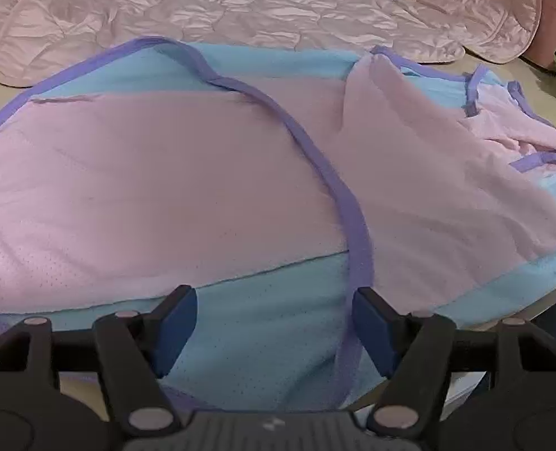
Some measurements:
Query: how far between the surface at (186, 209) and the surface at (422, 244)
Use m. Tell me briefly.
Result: I'd say 0.13 m.
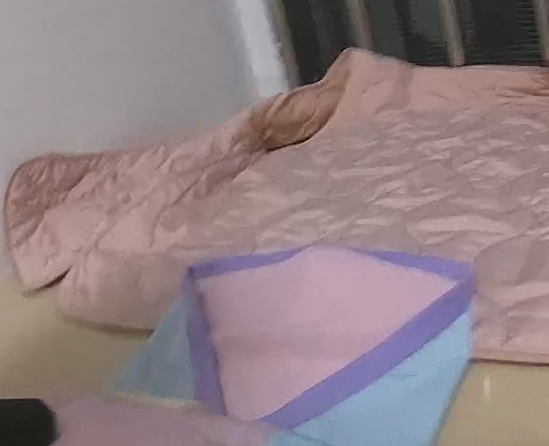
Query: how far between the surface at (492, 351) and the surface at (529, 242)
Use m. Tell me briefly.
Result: I'd say 0.13 m.
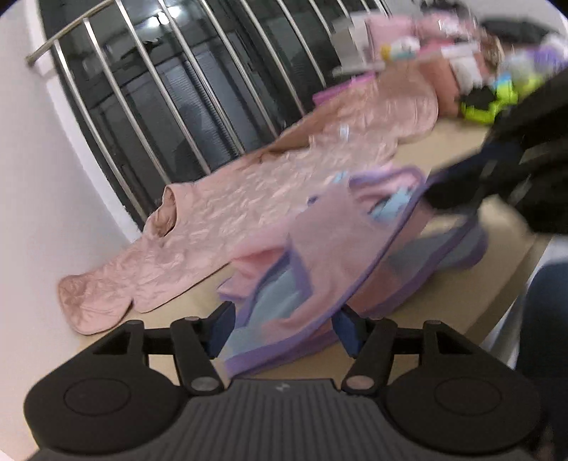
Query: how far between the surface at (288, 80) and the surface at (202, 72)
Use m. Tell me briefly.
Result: I'd say 0.30 m.
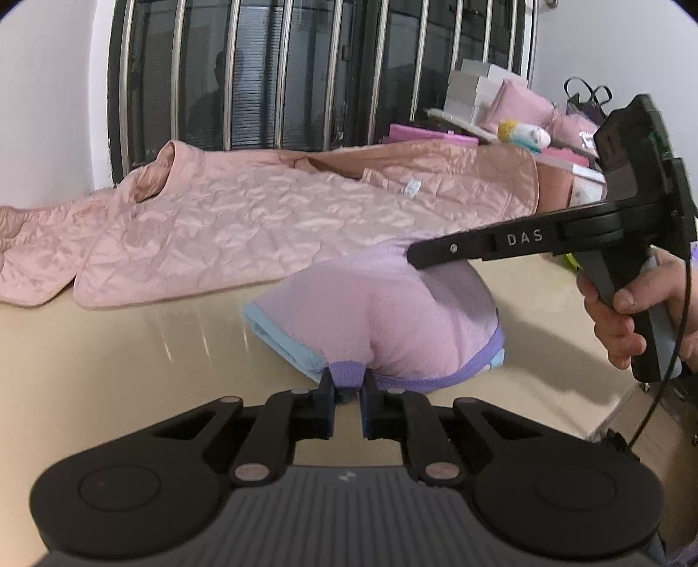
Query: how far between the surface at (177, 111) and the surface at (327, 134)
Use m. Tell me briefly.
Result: I'd say 0.41 m.
